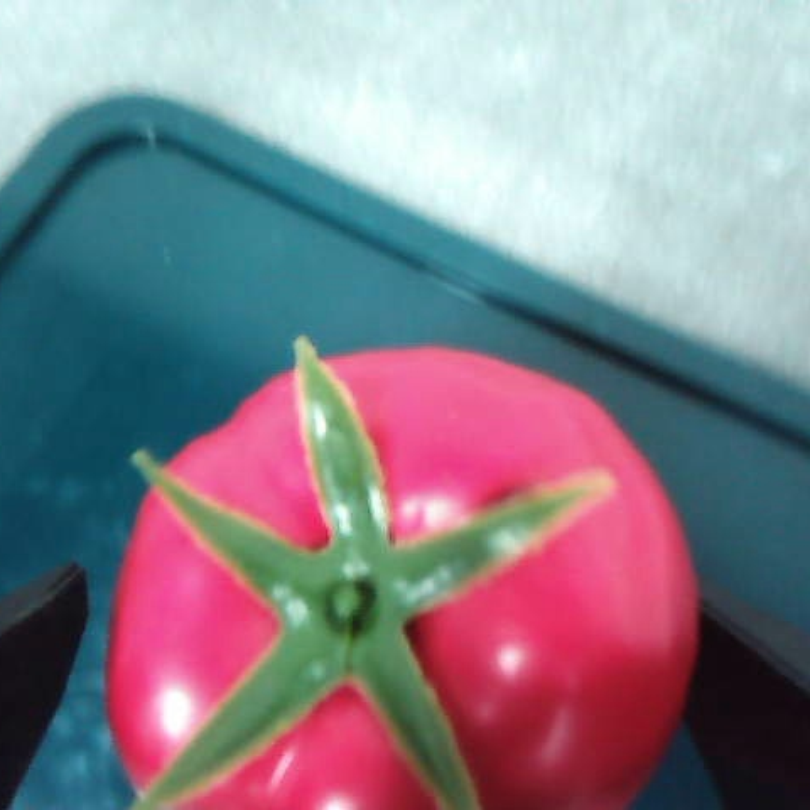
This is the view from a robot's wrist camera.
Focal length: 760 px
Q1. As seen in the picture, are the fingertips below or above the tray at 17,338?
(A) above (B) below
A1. B

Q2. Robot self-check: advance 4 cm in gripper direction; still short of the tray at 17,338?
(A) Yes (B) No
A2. A

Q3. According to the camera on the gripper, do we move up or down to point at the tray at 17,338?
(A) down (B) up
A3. B

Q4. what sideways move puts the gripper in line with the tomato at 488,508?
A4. right: 1.2 cm

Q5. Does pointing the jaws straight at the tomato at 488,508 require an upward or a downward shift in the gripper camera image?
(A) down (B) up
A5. B

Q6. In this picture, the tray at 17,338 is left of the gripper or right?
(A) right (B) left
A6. B

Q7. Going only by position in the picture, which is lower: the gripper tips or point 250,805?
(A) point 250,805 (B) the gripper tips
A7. A

